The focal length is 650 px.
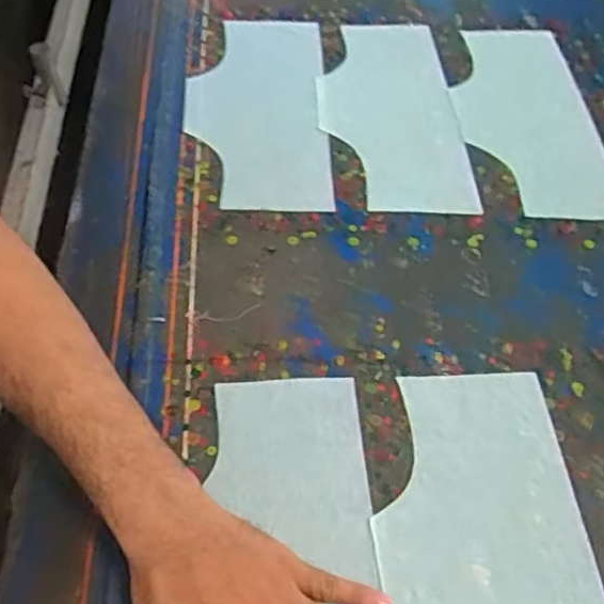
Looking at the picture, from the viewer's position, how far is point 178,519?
0.384 meters

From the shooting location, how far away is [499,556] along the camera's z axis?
45.6 centimetres

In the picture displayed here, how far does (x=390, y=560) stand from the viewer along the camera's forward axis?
449 millimetres

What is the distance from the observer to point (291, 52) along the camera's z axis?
78.5cm

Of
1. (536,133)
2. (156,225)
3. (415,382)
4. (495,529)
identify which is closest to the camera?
(495,529)

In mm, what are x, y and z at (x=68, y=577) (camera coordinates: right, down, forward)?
(-158, 187, 426)

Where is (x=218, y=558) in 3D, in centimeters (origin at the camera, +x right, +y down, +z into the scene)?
(-5.1, 15.6, 38.8)

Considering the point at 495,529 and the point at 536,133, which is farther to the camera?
the point at 536,133

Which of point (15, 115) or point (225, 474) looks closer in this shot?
point (225, 474)

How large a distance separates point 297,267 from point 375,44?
0.374 m

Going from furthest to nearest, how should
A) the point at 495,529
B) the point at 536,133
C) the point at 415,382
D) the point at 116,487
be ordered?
the point at 536,133
the point at 415,382
the point at 495,529
the point at 116,487

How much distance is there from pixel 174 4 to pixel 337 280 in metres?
0.461

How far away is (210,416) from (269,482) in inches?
2.74

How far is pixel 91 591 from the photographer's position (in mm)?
414

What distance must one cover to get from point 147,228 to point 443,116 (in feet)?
1.161

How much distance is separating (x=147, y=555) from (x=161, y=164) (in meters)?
0.403

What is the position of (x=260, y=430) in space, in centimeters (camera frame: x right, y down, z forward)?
(-3.1, 9.8, 49.1)

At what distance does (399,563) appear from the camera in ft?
1.469

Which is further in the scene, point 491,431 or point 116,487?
point 491,431

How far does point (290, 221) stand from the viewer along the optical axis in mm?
625

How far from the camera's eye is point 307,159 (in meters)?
0.674

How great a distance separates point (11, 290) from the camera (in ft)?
1.212

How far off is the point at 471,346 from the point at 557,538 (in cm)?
16.5
